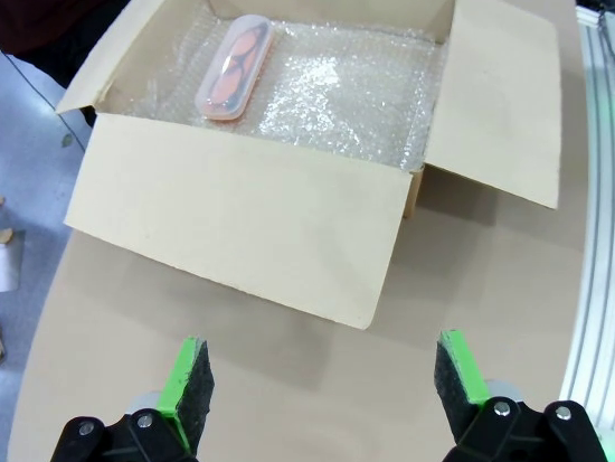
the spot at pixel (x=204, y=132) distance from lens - 14 inches.
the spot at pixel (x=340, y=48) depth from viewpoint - 19 inches.
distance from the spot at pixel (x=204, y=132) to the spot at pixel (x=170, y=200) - 3 inches.
